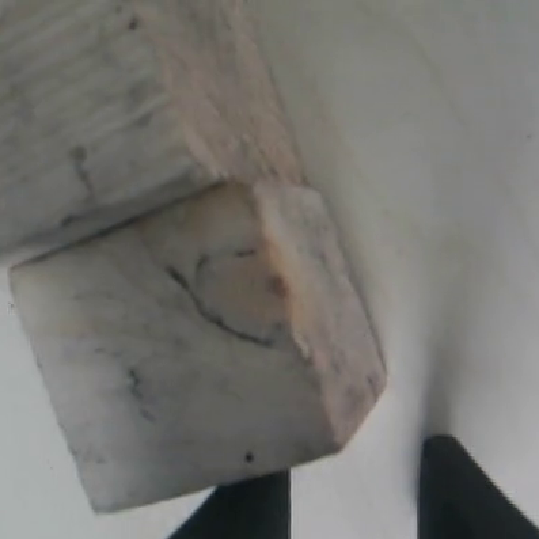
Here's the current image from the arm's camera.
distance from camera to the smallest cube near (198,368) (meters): 0.086
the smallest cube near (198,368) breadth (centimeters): 3.6
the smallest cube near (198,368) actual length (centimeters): 5.3
